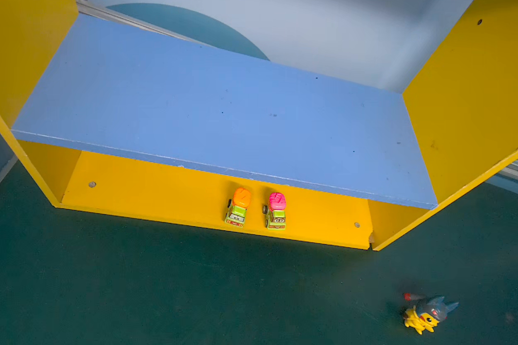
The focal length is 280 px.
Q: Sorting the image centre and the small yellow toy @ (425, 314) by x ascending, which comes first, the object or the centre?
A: the centre
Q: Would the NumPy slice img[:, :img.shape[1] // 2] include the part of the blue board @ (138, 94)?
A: yes
